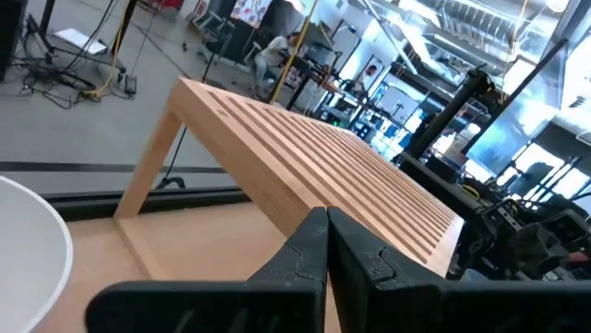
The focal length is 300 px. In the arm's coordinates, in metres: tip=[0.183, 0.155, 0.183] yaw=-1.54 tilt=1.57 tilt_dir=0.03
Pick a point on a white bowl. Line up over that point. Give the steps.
White bowl: at (35, 240)
Spot straight below the gripper: (286, 275)
Error right in the image ≈ -0.125 m
Error up in the image ≈ 0.068 m
Image right, in the arm's axes = (cos(yaw), sin(yaw)) = (cos(-1.54), sin(-1.54)) = (0.031, -1.000)
Image up, in the arm's axes = (-sin(yaw), cos(yaw)) = (1.000, 0.031)
Move = error right · image right + error up · image up = -0.125 · (0.031, -1.000) + 0.068 · (1.000, 0.031) = (0.064, 0.127) m
New position = tip + move = (0.183, 0.155) + (0.064, 0.127) = (0.247, 0.282) m
Length of the move = √(0.064² + 0.127²) = 0.142 m
Lined up to begin with (within 0.02 m)? 0.142 ≥ 0.02, so no
